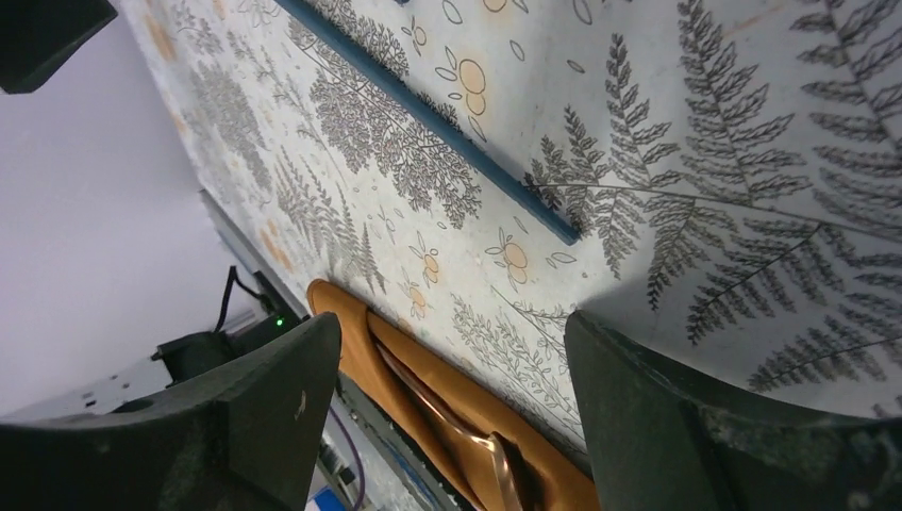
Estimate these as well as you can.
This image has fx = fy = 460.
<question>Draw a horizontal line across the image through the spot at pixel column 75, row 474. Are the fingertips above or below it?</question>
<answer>above</answer>
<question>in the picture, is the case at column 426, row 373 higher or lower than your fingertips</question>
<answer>lower</answer>
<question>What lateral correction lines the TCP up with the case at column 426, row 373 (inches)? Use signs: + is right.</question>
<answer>-0.6</answer>
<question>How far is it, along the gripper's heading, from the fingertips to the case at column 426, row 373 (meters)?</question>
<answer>0.034</answer>
